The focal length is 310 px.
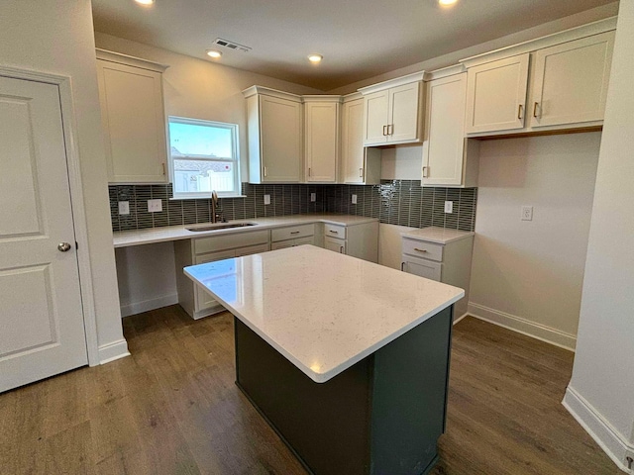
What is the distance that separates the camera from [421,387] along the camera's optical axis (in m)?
1.38

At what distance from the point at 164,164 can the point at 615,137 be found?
325 centimetres

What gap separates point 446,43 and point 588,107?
1360mm

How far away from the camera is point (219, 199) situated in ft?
12.1

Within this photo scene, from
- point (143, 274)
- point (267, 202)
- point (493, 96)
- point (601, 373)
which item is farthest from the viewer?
point (267, 202)

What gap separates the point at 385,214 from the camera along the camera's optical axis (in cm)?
398

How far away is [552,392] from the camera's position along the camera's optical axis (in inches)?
82.4

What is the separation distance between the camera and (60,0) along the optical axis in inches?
76.8

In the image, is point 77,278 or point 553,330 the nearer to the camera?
point 77,278

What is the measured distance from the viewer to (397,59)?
3334 mm

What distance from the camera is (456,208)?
329cm

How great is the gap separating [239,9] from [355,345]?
2.54 meters

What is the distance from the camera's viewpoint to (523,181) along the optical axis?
278 cm

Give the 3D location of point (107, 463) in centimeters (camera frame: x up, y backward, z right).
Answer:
(-111, -155, -103)

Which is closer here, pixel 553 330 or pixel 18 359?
pixel 18 359

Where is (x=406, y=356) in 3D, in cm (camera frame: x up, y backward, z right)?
(-48, -126, 36)

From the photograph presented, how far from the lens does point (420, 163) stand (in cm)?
353

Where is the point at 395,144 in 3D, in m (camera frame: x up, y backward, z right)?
(1.05, -3.58, 0.90)

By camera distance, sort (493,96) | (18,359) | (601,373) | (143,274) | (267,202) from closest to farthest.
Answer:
(601,373), (18,359), (493,96), (143,274), (267,202)

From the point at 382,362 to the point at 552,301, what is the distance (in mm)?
2412

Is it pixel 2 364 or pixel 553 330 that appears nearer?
pixel 2 364

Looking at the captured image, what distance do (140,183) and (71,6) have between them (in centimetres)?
130

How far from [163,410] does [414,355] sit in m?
1.57
